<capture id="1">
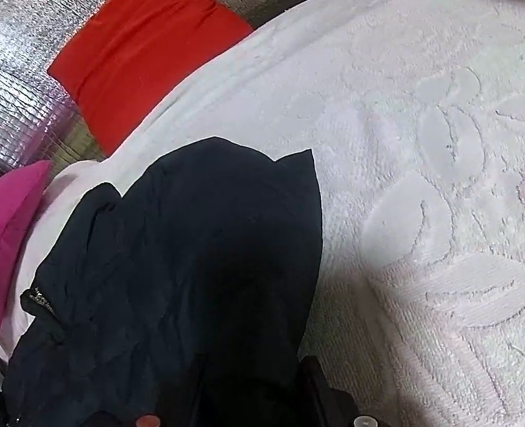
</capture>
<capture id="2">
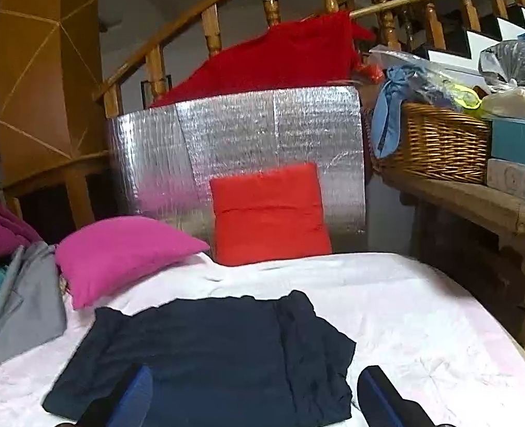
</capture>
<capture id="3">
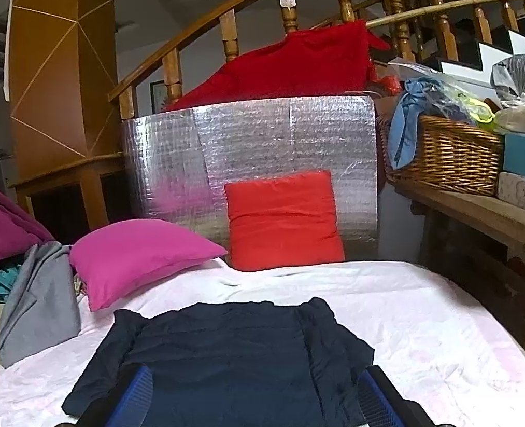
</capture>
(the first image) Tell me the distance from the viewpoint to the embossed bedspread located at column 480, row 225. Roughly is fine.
The camera is separated from the embossed bedspread located at column 480, row 225 by 12 centimetres.
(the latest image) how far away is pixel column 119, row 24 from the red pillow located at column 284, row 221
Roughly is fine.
The straight-line distance between the red pillow located at column 284, row 221 and pixel column 119, row 24 is 363 centimetres.
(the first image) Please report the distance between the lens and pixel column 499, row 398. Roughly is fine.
The camera depth at pixel column 499, row 398 is 8 centimetres.
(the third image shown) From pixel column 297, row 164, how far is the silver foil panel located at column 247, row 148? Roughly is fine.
Straight-line distance, pixel column 297, row 164 to the silver foil panel located at column 247, row 148: 20 centimetres.
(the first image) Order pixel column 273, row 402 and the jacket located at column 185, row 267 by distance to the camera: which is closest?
Between pixel column 273, row 402 and the jacket located at column 185, row 267, the one closer to the camera is pixel column 273, row 402.
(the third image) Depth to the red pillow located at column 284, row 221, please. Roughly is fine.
Relative to the camera, the red pillow located at column 284, row 221 sits at a depth of 112 centimetres.
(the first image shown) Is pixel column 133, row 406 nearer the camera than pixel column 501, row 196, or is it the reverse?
Looking at pixel column 133, row 406 and pixel column 501, row 196, the camera sits closer to pixel column 501, row 196.
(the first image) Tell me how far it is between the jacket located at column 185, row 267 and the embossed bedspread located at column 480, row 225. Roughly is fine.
The distance from the jacket located at column 185, row 267 to the embossed bedspread located at column 480, row 225 is 15 centimetres.
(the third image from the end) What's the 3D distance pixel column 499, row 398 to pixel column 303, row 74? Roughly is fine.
The distance from pixel column 499, row 398 to pixel column 303, row 74 is 28 centimetres.
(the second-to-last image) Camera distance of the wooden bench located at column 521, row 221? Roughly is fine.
The wooden bench located at column 521, row 221 is at a depth of 44 centimetres.
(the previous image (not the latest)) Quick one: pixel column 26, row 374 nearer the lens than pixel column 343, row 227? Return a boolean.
True
